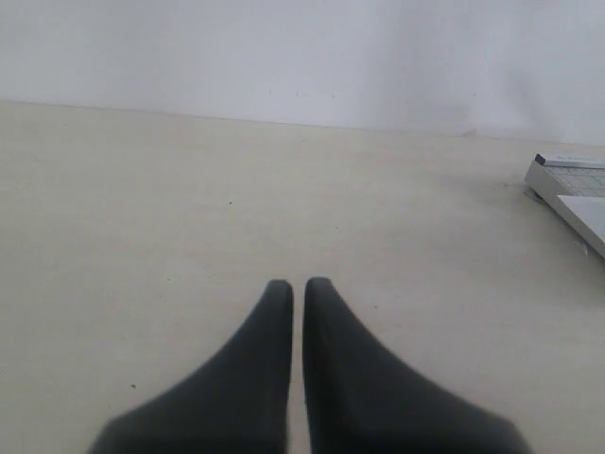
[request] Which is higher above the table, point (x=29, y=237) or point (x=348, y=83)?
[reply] Point (x=348, y=83).
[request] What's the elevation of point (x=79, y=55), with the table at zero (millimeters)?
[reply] Roughly 74 millimetres.
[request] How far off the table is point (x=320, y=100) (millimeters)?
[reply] Roughly 41 millimetres.
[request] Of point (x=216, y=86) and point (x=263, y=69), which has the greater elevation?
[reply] Point (x=263, y=69).
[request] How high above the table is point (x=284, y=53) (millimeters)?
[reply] Roughly 102 millimetres.
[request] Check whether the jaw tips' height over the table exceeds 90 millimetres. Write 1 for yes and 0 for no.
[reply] 1.
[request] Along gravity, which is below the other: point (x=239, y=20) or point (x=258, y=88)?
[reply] Point (x=258, y=88).
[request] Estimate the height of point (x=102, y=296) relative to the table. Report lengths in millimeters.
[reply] Roughly 0 millimetres.
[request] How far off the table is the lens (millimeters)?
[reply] Roughly 266 millimetres.
